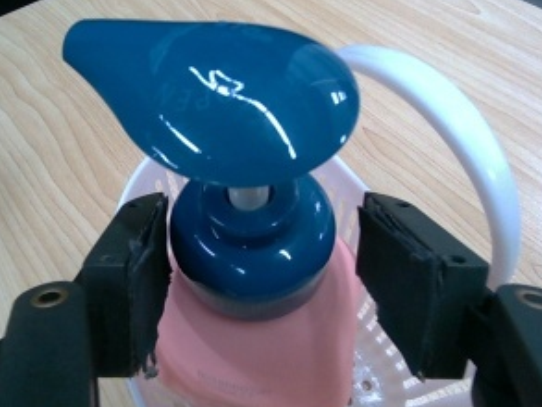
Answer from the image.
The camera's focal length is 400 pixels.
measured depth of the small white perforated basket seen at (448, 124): 9.4 cm
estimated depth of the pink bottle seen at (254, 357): 10.3 cm
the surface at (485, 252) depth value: 23.3 cm
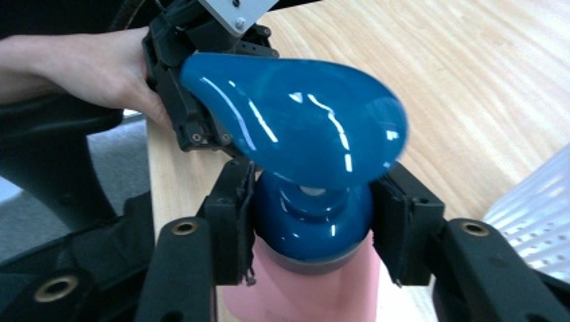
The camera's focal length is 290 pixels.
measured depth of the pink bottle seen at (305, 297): 9.1 cm
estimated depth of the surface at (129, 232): 27.8 cm
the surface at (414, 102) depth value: 28.5 cm
